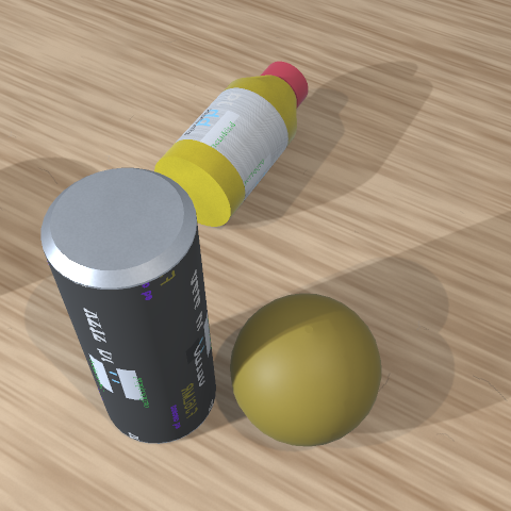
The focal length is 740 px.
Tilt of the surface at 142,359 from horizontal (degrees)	90
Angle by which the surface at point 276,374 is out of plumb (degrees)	52
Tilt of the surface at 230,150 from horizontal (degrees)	31
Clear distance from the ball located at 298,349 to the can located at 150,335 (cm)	0.8
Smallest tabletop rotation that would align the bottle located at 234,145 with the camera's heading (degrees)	32
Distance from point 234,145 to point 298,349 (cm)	14.0
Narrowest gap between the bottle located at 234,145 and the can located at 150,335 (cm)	7.4
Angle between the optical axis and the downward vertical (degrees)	37
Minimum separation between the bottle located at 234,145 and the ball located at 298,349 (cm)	7.3
